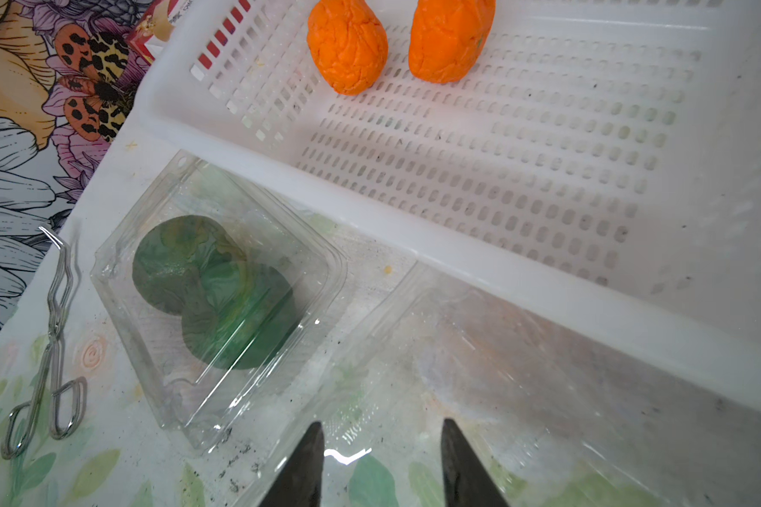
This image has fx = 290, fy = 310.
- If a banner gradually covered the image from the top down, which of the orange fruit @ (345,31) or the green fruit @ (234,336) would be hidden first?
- the orange fruit
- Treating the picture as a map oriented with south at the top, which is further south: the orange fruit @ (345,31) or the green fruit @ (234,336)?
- the orange fruit
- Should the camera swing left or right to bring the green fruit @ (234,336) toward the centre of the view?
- left
